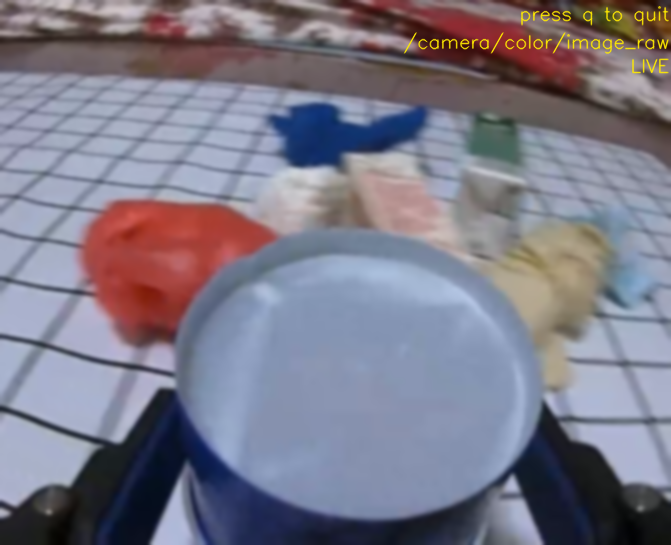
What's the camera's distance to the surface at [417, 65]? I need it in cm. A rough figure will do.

Around 56 centimetres

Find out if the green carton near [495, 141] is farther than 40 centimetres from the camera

Nope

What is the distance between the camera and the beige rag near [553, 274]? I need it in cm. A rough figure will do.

Around 23 centimetres

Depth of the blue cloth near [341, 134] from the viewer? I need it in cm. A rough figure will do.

Around 34 centimetres

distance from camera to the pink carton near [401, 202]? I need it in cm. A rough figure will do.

Around 24 centimetres

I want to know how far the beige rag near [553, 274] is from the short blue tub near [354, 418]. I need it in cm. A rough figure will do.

Around 18 centimetres

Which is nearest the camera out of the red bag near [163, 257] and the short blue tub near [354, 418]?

The short blue tub

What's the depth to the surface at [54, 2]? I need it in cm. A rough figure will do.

Around 54 centimetres

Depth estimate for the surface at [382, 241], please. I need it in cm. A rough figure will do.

Around 11 centimetres

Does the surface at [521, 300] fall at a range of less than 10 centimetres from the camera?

Nope

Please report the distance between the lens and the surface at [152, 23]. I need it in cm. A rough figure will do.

Around 54 centimetres

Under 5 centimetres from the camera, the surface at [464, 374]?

Nope

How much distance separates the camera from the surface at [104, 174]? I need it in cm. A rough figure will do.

Around 33 centimetres

